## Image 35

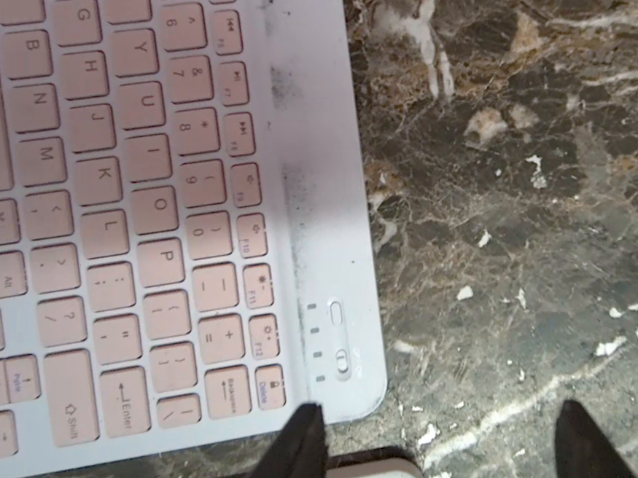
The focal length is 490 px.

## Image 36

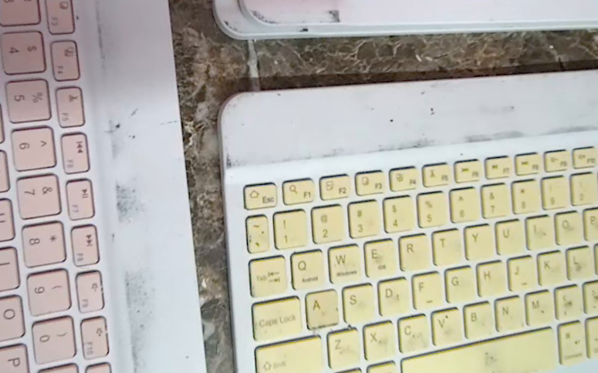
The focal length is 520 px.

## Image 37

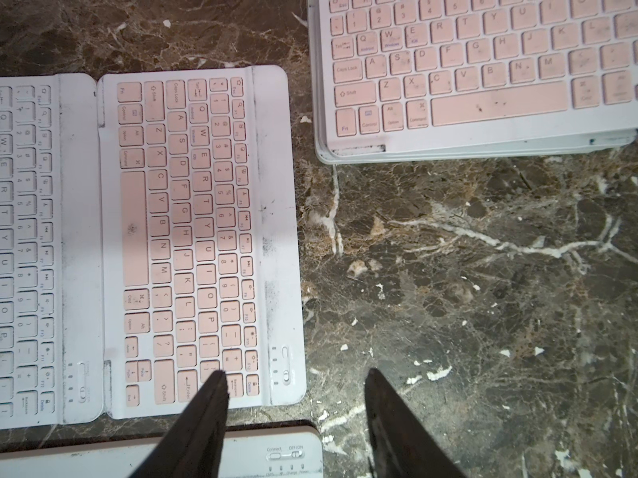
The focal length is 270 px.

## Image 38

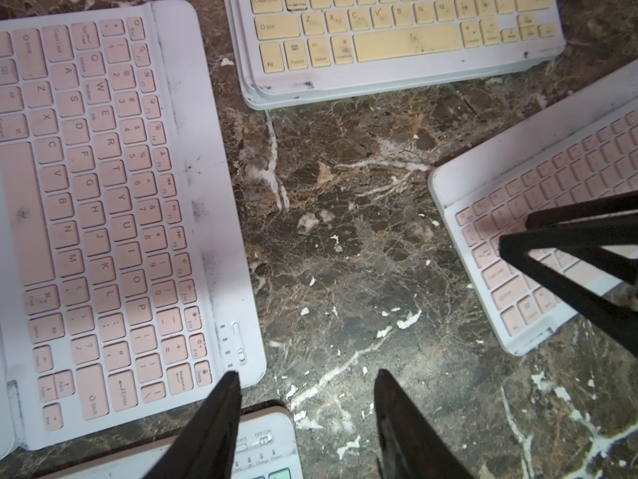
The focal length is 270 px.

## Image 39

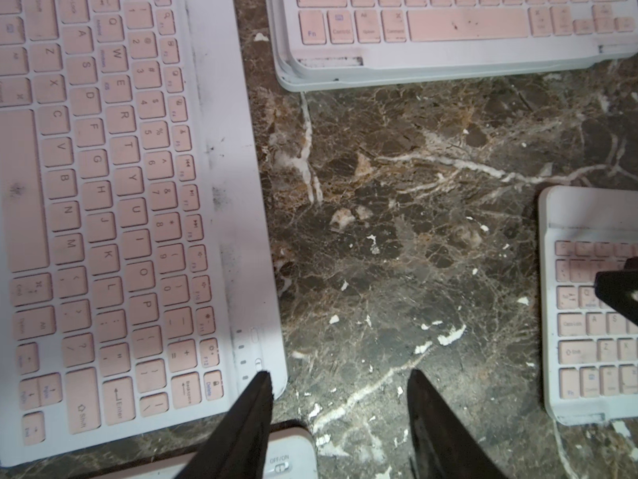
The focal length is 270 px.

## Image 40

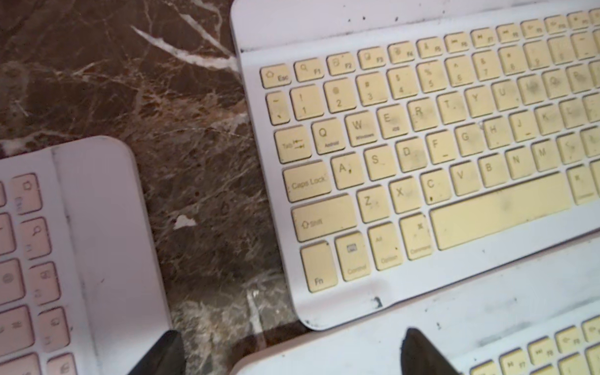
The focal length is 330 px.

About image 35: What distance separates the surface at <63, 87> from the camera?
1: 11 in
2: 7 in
2
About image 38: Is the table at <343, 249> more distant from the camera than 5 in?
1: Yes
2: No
1
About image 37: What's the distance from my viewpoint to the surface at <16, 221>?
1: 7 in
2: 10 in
1
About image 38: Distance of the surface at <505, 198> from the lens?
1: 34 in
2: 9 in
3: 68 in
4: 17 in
2
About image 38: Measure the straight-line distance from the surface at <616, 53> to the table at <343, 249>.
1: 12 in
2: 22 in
1
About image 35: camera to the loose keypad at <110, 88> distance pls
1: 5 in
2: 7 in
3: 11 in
2
